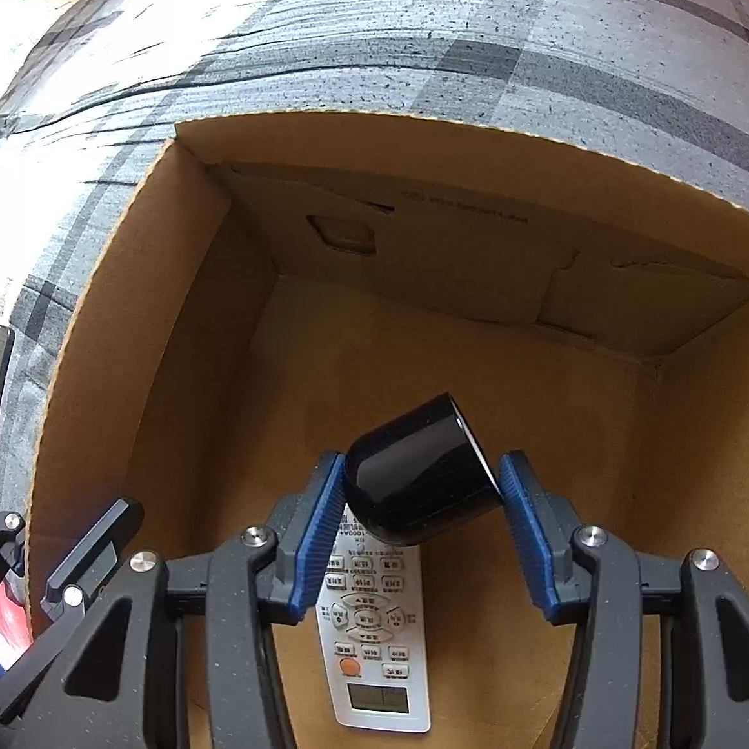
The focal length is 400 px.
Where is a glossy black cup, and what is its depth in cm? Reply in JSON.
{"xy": [423, 472], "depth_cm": 9.9}
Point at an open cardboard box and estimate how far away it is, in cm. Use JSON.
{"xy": [562, 324], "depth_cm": 17.3}
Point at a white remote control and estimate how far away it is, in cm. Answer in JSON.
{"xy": [378, 633], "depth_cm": 13.7}
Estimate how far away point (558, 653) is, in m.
0.14
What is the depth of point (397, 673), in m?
0.13
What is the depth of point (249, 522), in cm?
17.4
